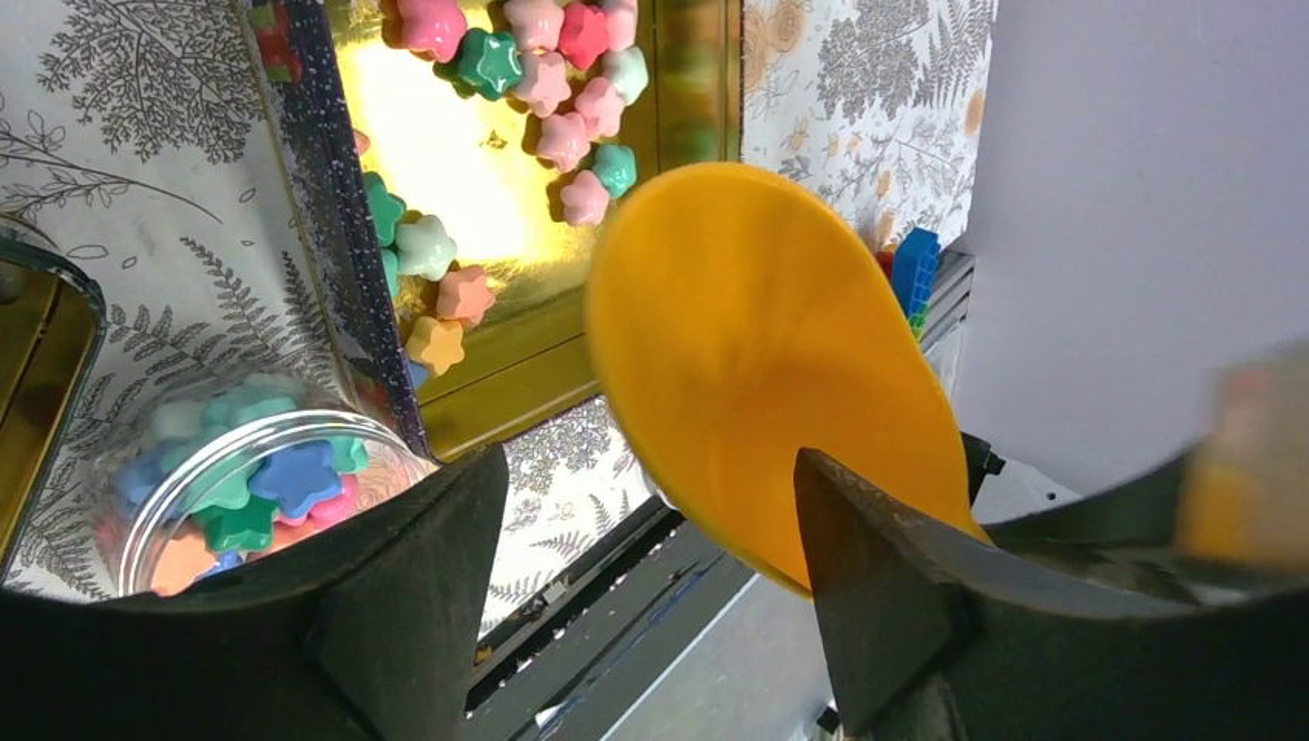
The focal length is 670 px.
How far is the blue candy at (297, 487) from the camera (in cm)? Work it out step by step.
Actual span: about 2.0 cm
Edges: (285, 450), (306, 514)
Span in pixels = sqrt((306 - 285)^2 + (514 - 450)^2) = 67 px
Depth = focal length * actual span / span in pixels = 670 * 2.0 / 67 = 20.0 cm
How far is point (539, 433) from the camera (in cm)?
33.1
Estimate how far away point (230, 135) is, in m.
0.197
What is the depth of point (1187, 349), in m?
0.635
